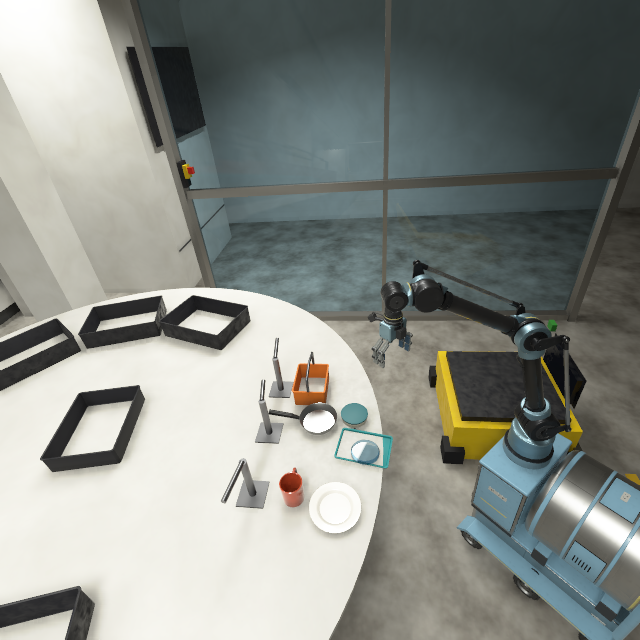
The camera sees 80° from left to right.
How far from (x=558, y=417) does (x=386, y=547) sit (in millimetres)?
1221

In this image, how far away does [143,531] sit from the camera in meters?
1.298

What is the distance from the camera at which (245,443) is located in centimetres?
156.2

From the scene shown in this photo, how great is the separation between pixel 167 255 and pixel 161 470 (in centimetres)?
322.0

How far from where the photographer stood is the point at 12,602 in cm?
105.8

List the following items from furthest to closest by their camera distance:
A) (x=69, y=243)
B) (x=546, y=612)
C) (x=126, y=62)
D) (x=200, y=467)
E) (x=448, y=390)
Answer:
1. (x=126, y=62)
2. (x=69, y=243)
3. (x=448, y=390)
4. (x=546, y=612)
5. (x=200, y=467)

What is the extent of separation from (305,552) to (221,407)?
749mm

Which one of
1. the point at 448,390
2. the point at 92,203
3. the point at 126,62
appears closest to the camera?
the point at 448,390

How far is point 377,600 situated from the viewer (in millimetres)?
1827

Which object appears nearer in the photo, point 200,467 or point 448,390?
point 200,467

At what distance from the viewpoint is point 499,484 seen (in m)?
1.680

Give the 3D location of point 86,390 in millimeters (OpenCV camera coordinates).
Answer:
(-1169, 353, 1906)

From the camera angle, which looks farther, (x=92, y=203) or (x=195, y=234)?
(x=92, y=203)

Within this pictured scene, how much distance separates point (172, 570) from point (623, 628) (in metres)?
1.616

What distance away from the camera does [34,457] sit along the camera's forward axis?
159.2 cm

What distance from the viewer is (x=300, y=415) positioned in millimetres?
1620

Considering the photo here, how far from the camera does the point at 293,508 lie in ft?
4.332

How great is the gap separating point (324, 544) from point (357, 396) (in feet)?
2.123

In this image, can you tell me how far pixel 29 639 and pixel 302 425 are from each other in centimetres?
101.3

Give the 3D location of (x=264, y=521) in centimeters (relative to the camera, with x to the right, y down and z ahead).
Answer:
(-18.8, 68.4, 129.2)

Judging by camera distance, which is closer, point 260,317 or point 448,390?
point 260,317

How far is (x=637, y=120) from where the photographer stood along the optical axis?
2531mm

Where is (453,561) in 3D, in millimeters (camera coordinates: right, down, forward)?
(679, 1228, 1937)
